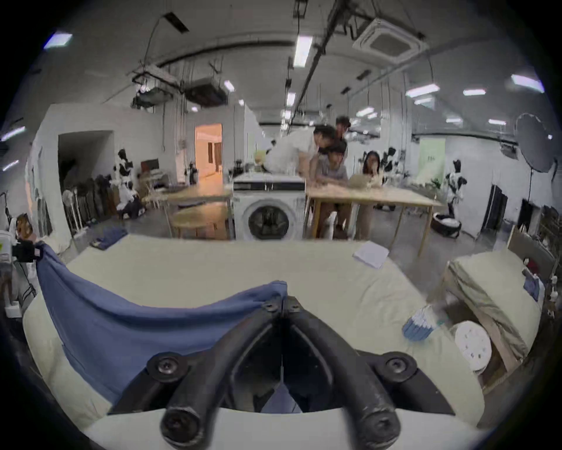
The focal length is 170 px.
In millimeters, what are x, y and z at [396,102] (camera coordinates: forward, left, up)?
(4036, -4291, 4547)

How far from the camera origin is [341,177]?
6.656 ft

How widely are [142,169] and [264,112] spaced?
5.93m

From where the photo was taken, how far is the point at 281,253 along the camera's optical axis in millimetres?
819

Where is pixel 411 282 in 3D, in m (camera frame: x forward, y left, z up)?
(1.325, -1.368, -0.597)

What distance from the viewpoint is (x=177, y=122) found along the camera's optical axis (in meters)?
4.43

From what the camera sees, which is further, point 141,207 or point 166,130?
point 166,130

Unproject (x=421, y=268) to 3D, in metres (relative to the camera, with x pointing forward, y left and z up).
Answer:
(1.511, -1.712, -0.532)

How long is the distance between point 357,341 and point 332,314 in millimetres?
125

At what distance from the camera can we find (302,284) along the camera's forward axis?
614 millimetres

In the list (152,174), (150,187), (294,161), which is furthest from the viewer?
(152,174)

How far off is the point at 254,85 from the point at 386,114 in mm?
5945

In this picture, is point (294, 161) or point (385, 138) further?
point (385, 138)

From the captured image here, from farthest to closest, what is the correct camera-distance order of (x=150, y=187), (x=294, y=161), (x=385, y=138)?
(x=385, y=138), (x=150, y=187), (x=294, y=161)

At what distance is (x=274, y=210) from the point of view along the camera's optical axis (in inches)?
55.10

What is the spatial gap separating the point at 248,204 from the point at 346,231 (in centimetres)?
154.4

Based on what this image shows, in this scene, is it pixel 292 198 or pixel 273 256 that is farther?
pixel 292 198

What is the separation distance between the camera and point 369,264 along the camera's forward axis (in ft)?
2.35

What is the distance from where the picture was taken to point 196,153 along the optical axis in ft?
18.32

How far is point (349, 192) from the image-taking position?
58.01 inches

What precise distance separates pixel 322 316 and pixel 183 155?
267.98 inches

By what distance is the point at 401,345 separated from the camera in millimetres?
323

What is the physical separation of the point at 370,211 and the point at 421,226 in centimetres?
199.0
